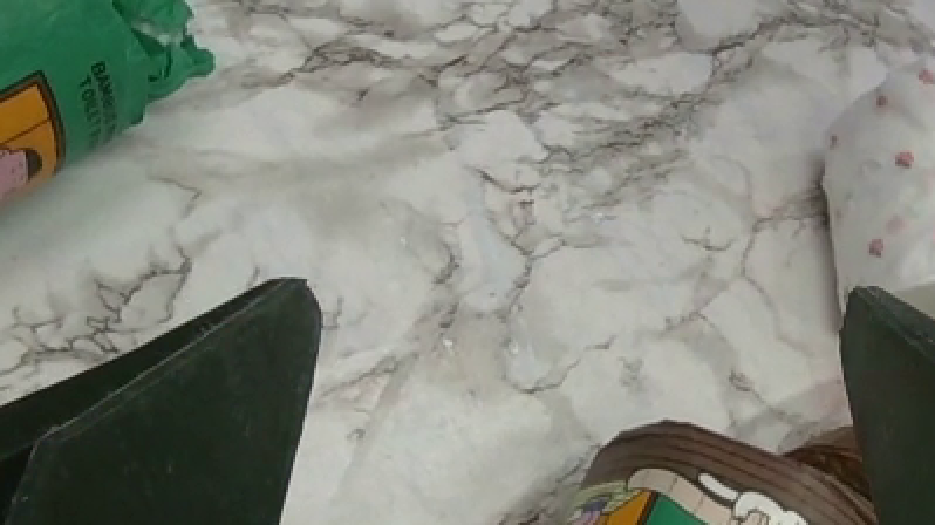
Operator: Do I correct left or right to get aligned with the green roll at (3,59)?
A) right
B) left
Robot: B)
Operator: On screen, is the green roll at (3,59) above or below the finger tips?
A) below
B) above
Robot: B)
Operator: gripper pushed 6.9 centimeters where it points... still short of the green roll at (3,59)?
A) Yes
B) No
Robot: A)
